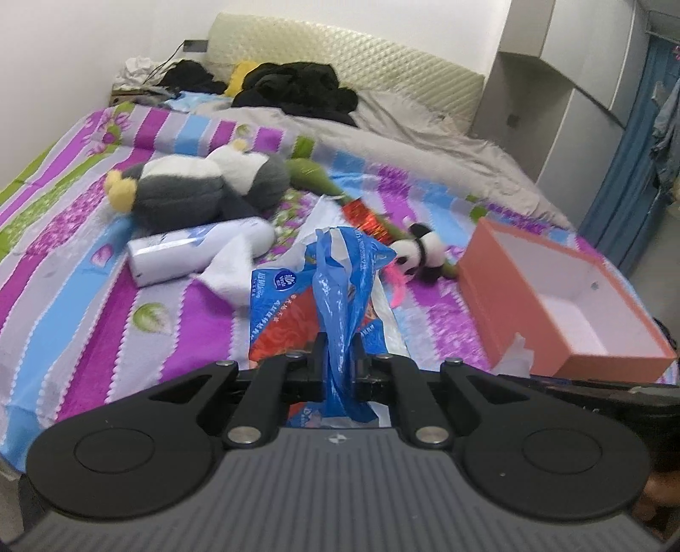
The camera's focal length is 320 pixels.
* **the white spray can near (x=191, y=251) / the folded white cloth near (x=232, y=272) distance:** 0.067 m
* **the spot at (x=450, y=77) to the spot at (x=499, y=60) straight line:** 0.439 m
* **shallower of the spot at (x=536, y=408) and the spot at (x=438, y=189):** The spot at (x=536, y=408)
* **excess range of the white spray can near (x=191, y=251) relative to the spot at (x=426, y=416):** 0.303 m
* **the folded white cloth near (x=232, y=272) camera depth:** 0.357 m
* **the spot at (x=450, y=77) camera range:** 1.758 m
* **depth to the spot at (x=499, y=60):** 1.689 m
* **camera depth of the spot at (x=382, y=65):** 1.708 m
